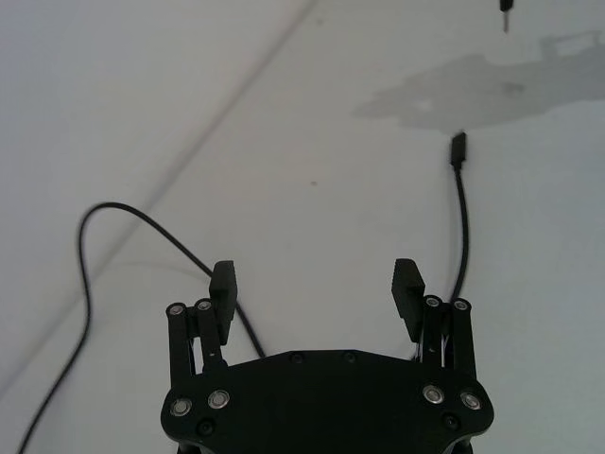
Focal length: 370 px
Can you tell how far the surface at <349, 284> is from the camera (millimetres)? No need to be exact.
Approximately 267 mm.
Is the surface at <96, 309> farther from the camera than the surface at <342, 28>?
No.
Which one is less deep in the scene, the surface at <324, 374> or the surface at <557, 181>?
The surface at <324, 374>.
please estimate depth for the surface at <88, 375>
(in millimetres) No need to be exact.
Approximately 303 mm.
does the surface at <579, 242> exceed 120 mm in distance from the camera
Yes.
